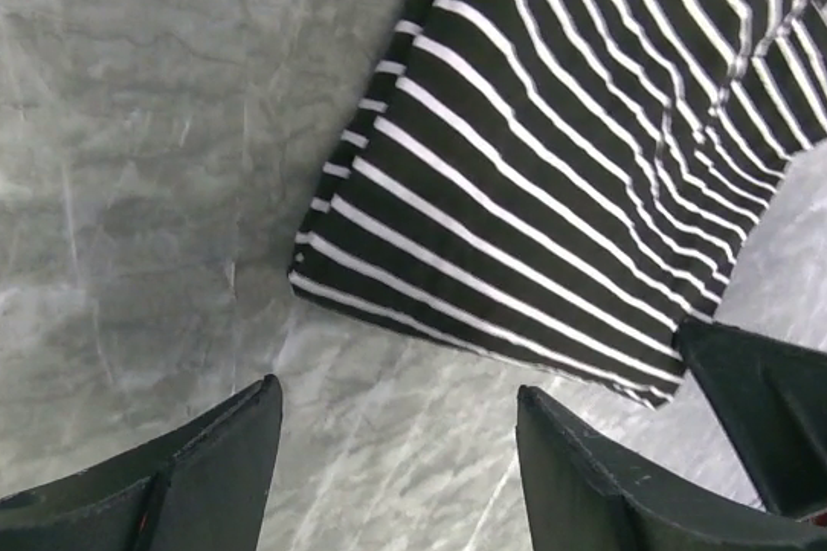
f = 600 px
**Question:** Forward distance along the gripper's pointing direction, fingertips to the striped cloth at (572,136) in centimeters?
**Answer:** 8.5

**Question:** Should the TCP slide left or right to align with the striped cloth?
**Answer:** right

